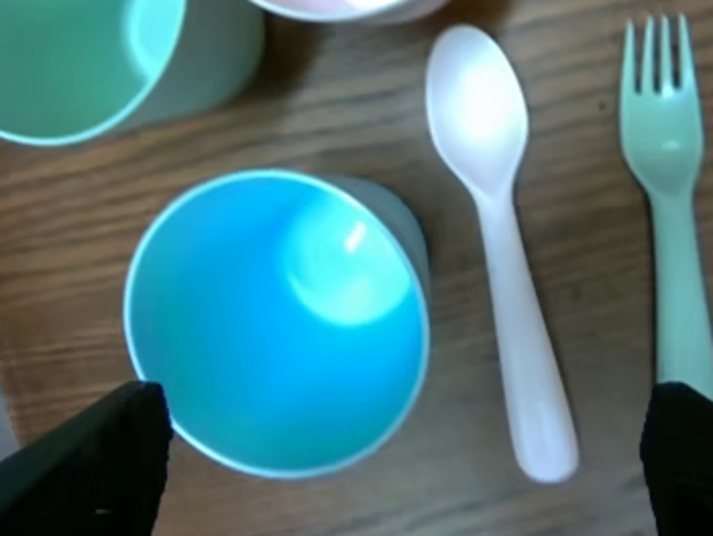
Want the teal cup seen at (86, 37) closer to the image centre? Push it from which side, left or right?
Answer: Left.
Which side edge of the frame is the teal cup farthest from: right or left?
Answer: Right.
